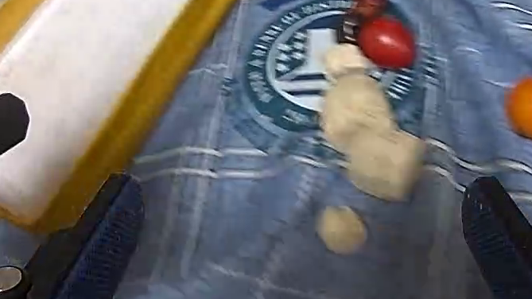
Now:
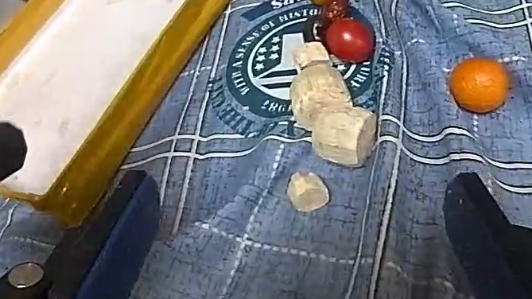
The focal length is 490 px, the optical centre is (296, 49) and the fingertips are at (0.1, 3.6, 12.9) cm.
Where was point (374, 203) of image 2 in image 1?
[419, 248]
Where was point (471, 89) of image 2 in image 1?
[530, 113]
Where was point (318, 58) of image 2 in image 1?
[353, 65]
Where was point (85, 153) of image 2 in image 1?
[87, 162]
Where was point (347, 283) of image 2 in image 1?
out of view
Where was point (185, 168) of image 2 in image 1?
[197, 189]
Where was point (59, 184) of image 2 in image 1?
[57, 201]
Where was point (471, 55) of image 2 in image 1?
[528, 70]
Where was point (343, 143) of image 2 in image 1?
[384, 175]
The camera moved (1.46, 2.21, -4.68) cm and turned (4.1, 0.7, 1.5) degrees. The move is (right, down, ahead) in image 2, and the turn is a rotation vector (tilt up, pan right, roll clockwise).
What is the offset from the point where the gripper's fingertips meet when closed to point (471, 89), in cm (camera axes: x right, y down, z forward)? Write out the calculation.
In image 1: (530, 113)
Lens distortion: too large to triangulate
Depth ~ 26.4 cm
Right of the camera ~ 9.9 cm
Down from the camera ~ 2.3 cm
Offset = (right, down, depth) - fingertips = (9.9, 2.3, 26.4) - (0.1, 3.6, 12.9) = (9.8, -1.3, 13.5) cm
Would the fingertips close on that exact spot? no
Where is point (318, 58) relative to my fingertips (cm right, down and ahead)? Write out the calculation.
In image 1: (353, 65)
Lens distortion: small
Corrected for the turn = (353, 65) rotated by (-4.1, -0.7, -1.5) degrees = (348, 99)
Shift in y = 99 - 58 = 41 px
Pixels from centre = 99 - 49 = 50 px
Depth = (focal length * move down - pixels from centre * move ahead) / shift = (490 * 2.21 - 50 * (-4.68)) / 41 = (1082.9 - (-234)) / 41 = 1316.9 / 41 = 32.1 cm
Right of the camera = (x - centre x) * depth / focal length = (318 - 296) * 32.1 / 490 = 1.4 cm
Down from the camera = (y - centre y) * depth / focal length = (58 - 49) * 32.1 / 490 = 0.6 cm
Offset = (right, down, depth) - fingertips = (1.4, 0.6, 32.1) - (0.1, 3.6, 12.9) = (1.3, -3.0, 19.2) cm
Would the fingertips close on that exact spot? no
